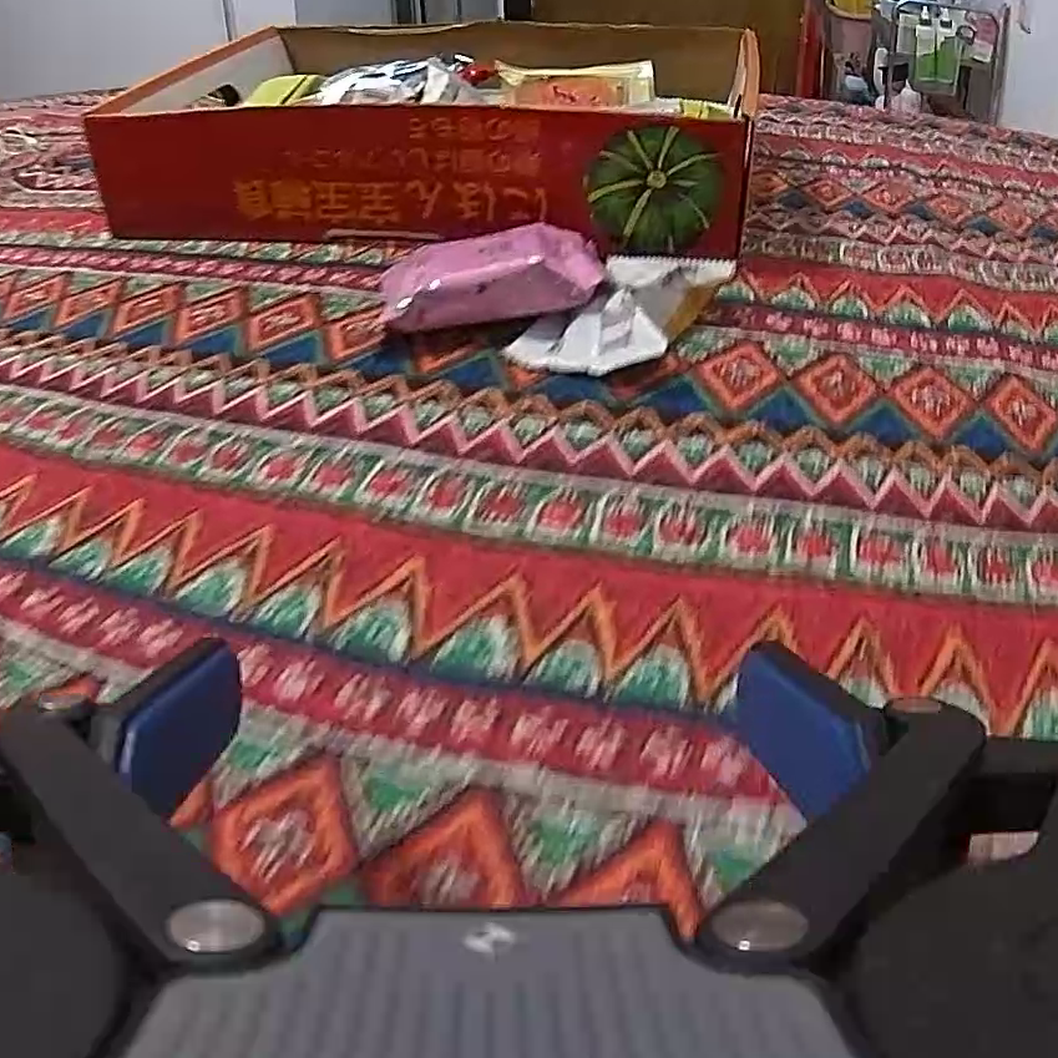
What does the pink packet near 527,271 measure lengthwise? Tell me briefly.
It's about 80 mm long.
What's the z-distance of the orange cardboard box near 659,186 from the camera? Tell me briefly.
Around 367 mm.
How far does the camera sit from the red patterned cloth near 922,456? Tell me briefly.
Maybe 272 mm.
